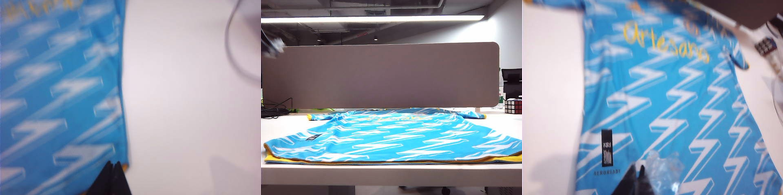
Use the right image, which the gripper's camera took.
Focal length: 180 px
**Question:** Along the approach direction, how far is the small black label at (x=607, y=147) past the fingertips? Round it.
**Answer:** I'd say 5 inches.

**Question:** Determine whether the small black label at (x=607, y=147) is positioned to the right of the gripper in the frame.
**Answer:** No.

